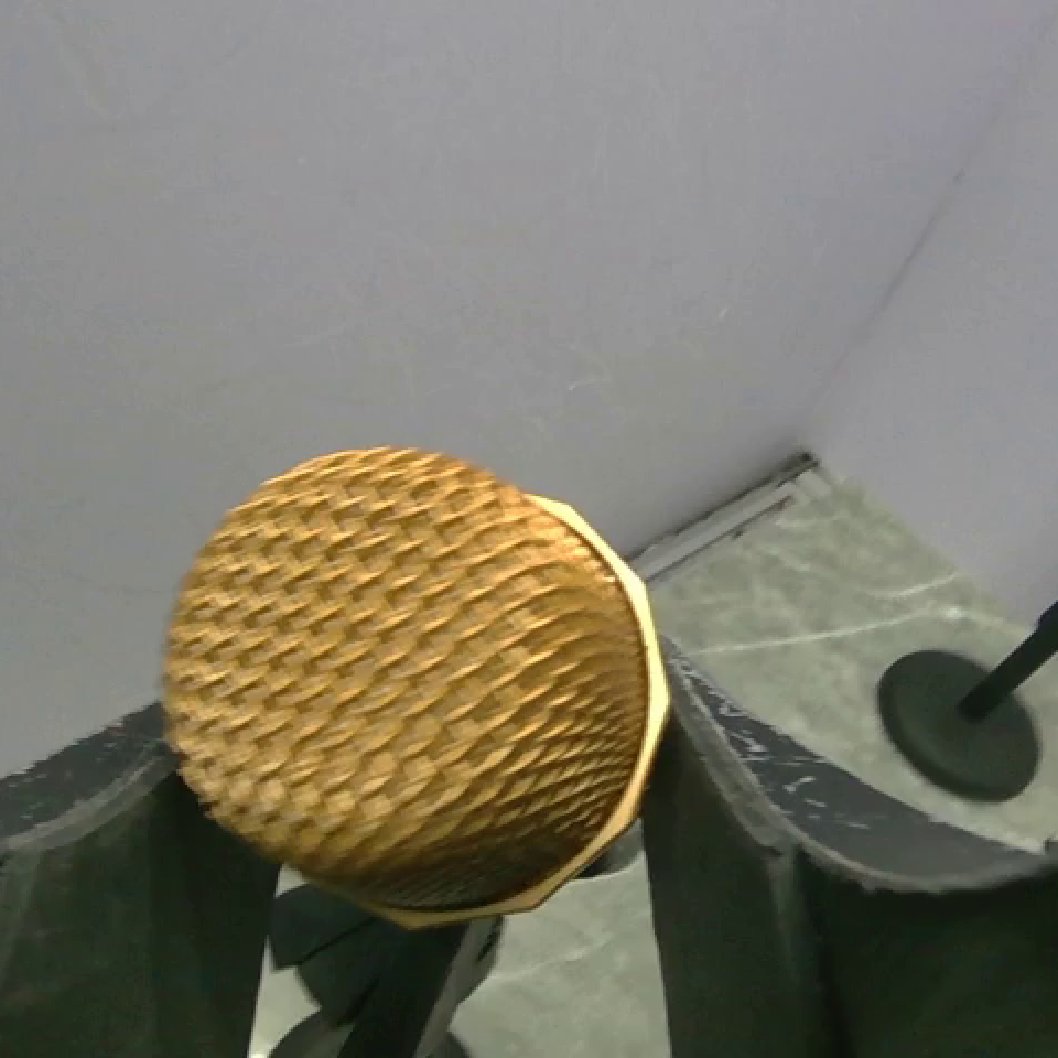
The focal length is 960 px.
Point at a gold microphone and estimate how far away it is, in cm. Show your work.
Location: (419, 693)
Opposite edges: (189, 573), (642, 792)
Size in pixels = sqrt((642 - 189)**2 + (792 - 573)**2) = 503 px
Real size ~ 5.2 cm
Distance from the camera = focal length * real size / size in pixels = 960 * 5.2 / 503 = 9.9 cm
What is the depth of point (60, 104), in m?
0.229
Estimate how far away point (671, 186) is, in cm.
42.1
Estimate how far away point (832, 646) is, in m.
0.658
